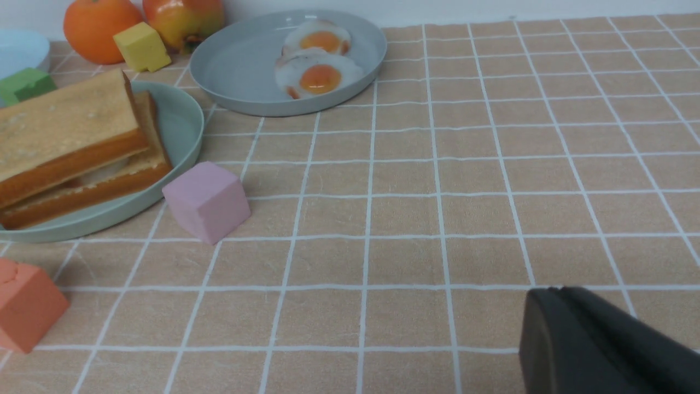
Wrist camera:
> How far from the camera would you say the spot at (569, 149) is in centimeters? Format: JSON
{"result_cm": 36.9}
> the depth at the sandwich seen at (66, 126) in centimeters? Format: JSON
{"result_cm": 35.2}
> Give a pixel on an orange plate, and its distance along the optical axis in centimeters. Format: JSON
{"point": null, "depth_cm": null}
